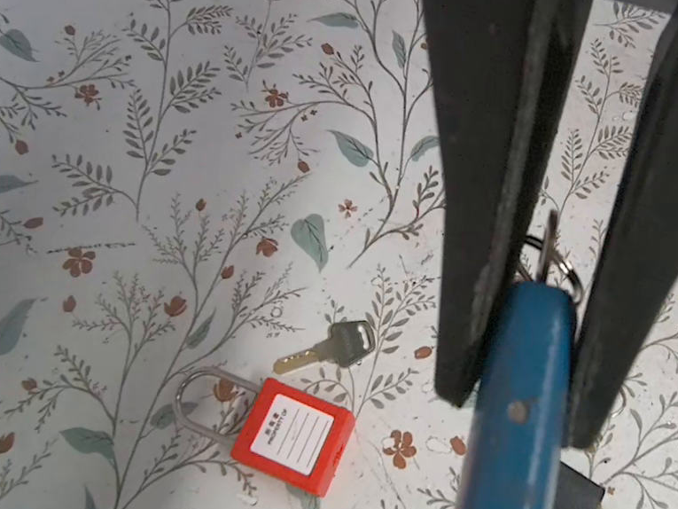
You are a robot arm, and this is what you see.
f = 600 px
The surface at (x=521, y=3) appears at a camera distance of 7 cm.
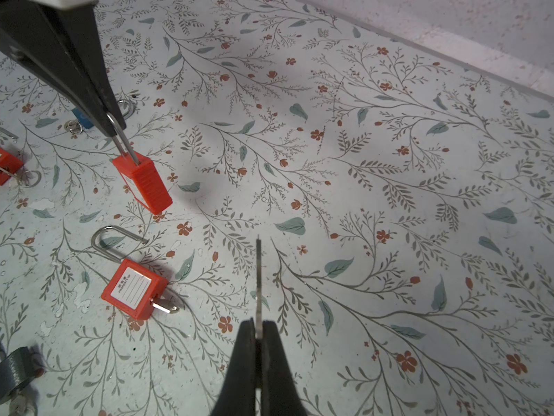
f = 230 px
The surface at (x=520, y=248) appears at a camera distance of 26 cm.
